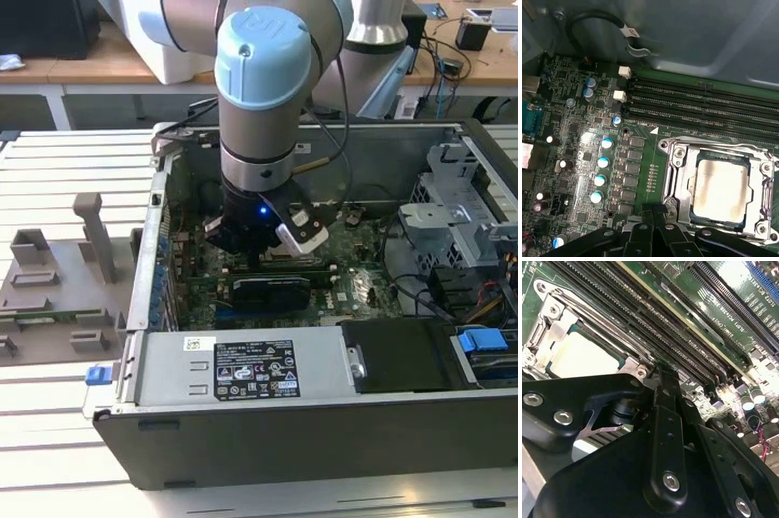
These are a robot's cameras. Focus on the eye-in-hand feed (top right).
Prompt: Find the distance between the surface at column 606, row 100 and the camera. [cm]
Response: Approx. 17.9 cm

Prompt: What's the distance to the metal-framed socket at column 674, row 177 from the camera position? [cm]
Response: Approx. 16.7 cm

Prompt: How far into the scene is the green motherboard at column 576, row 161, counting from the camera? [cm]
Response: Approx. 16.8 cm

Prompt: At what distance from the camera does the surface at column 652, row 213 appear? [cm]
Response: Approx. 14.1 cm

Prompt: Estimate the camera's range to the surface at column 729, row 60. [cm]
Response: Approx. 16.2 cm

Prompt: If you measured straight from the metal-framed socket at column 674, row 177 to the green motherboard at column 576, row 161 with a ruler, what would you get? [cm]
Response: Approx. 8.0 cm

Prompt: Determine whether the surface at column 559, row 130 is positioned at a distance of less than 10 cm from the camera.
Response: No

